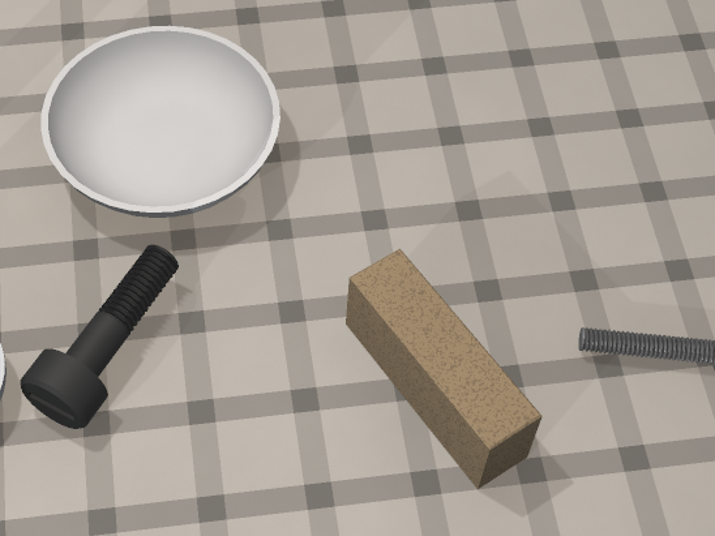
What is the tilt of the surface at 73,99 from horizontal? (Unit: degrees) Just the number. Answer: 54
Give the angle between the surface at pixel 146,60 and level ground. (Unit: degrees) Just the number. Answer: 49
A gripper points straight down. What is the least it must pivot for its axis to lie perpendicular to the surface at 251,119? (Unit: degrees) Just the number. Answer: 44
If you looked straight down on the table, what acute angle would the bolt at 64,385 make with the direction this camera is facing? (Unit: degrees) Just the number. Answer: 24
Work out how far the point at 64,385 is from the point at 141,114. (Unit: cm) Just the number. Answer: 15.2
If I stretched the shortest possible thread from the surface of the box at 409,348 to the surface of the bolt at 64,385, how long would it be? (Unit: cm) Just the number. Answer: 7.0
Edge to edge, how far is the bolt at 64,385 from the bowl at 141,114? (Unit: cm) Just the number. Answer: 1.3
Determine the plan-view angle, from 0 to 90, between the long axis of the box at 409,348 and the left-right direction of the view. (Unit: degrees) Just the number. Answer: 55
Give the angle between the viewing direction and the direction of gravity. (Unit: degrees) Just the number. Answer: 33
